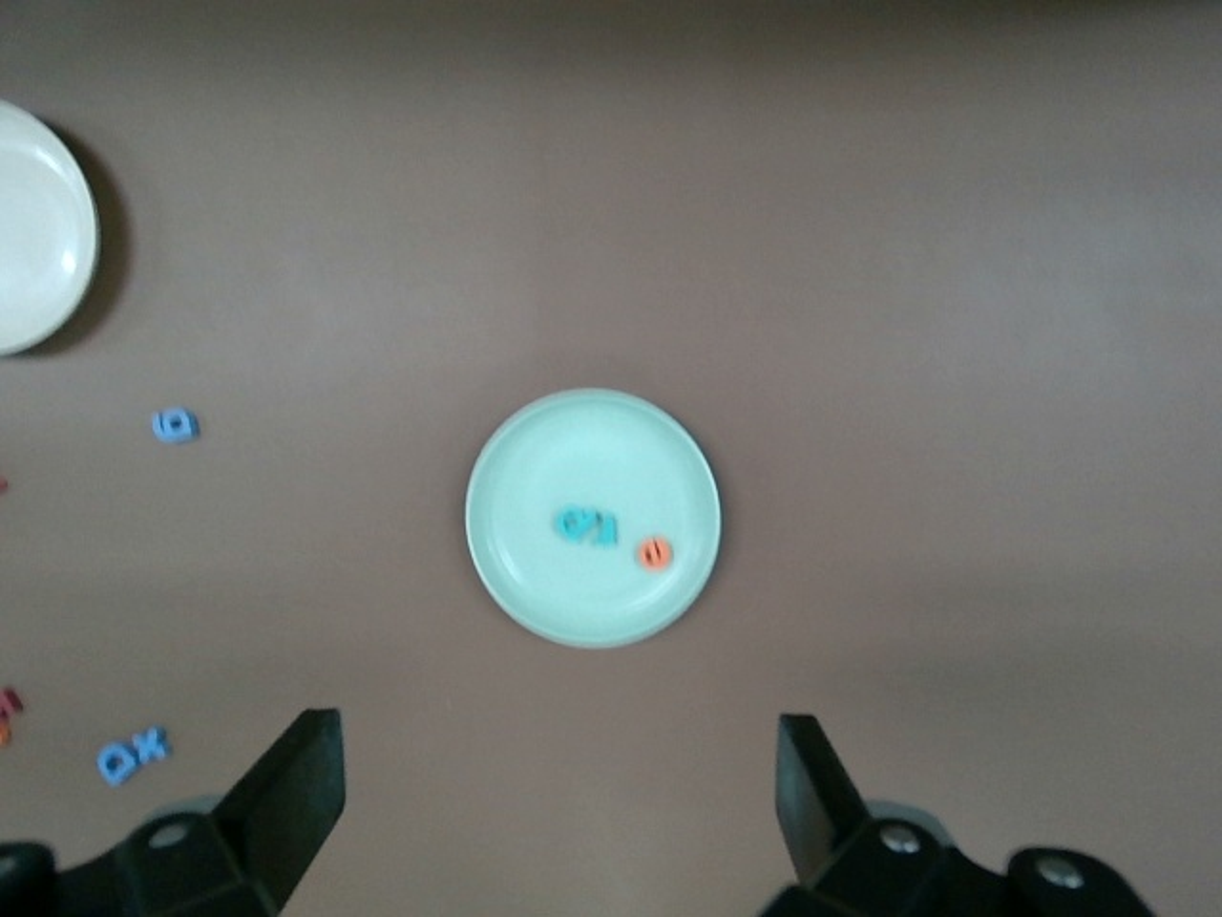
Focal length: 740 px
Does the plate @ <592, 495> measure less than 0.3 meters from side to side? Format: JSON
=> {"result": true}
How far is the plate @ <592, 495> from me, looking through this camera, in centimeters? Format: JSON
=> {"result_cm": 59}
